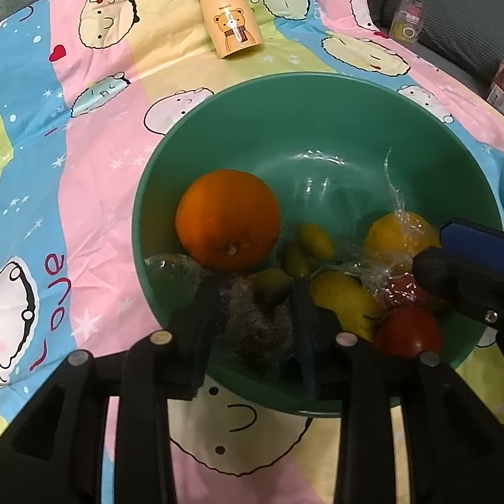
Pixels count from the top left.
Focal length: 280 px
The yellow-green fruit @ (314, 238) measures 0.019 m across.
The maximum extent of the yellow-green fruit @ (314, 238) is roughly 0.032 m.
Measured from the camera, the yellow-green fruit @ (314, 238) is 0.186 m away.
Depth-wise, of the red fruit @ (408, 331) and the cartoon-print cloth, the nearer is the red fruit.
